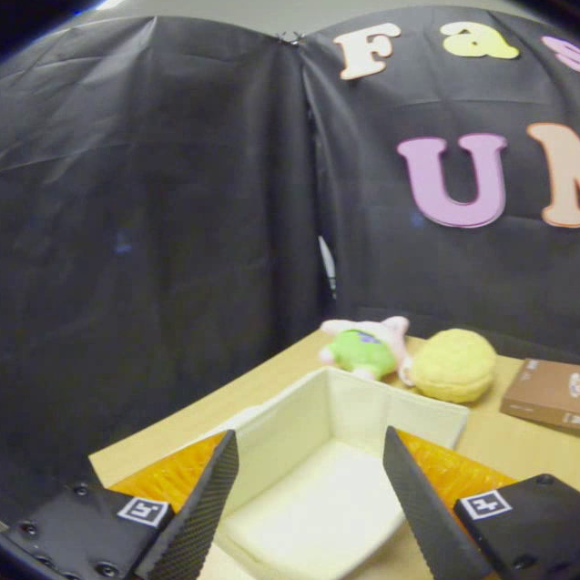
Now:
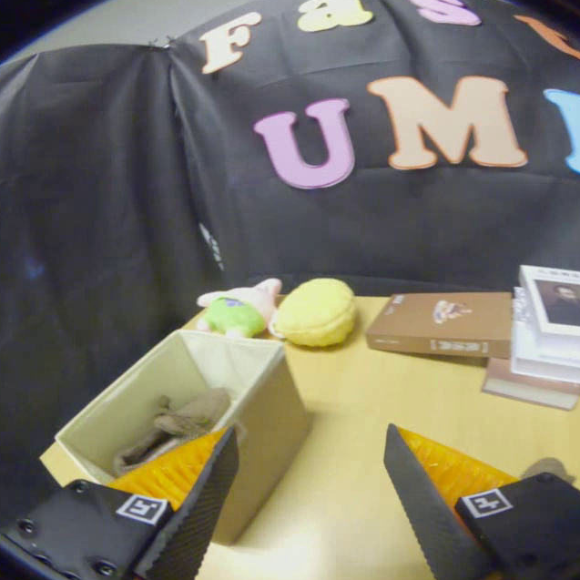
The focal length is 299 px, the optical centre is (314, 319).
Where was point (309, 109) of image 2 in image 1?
[462, 140]
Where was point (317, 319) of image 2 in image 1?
[463, 375]
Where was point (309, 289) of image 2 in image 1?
[450, 339]
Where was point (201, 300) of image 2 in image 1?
[325, 327]
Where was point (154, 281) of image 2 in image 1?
[268, 292]
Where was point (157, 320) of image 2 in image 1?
[266, 337]
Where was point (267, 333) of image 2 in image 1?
[394, 377]
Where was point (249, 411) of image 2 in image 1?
hidden
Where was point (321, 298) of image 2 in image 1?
[468, 353]
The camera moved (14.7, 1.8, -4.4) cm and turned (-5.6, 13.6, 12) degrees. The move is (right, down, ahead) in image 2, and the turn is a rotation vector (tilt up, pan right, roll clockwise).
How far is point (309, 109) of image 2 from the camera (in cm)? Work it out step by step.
Same point in image 1: (462, 140)
Lens distortion: too large to triangulate
Depth ≈ 66.2 cm
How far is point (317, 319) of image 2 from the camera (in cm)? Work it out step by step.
Same point in image 1: (463, 375)
Lens distortion: too large to triangulate
Depth ≈ 55.6 cm
